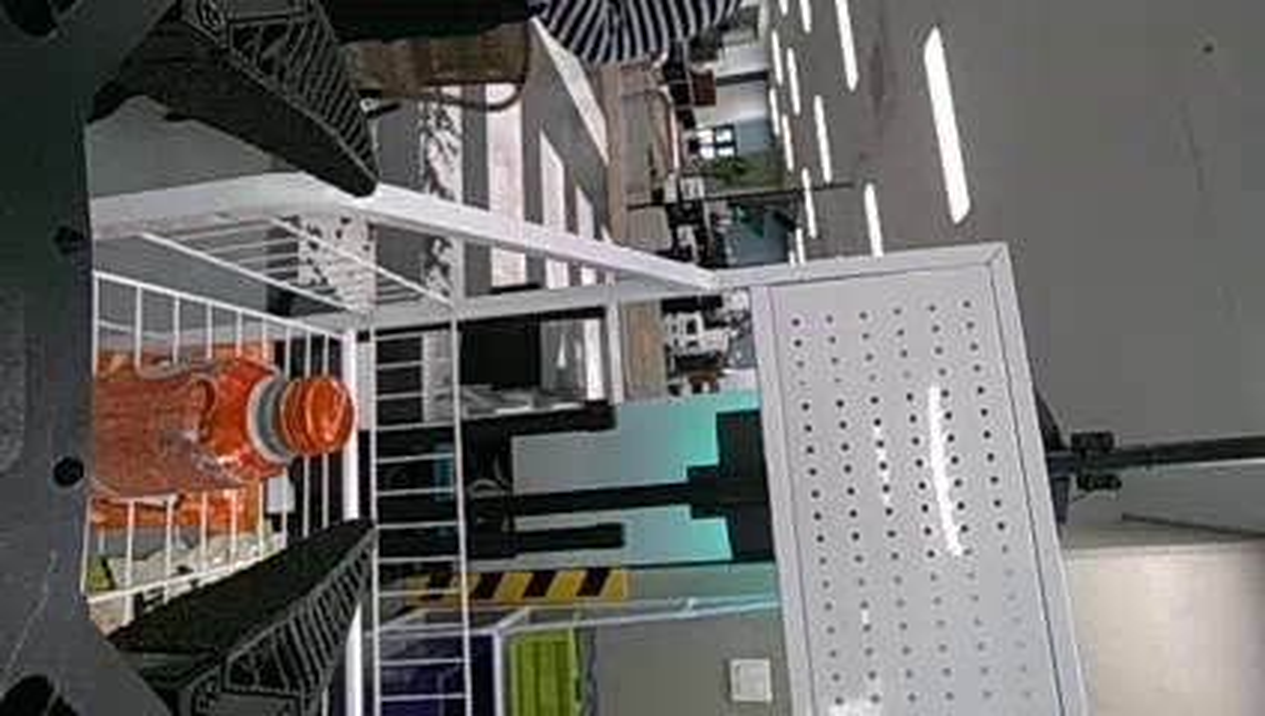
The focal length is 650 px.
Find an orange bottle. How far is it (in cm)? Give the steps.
Location: (204, 428)
Edges: (217, 363), (227, 488)
Size in the image = sqrt((227 - 217)**2 + (488 - 363)**2) = 125 px
Physical size ~ 5.9 cm
Depth = focal length * physical size / size in the image = 650 * 5.9 / 125 = 30.7 cm
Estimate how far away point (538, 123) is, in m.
4.497
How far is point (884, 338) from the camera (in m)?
0.479
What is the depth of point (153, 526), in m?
0.524
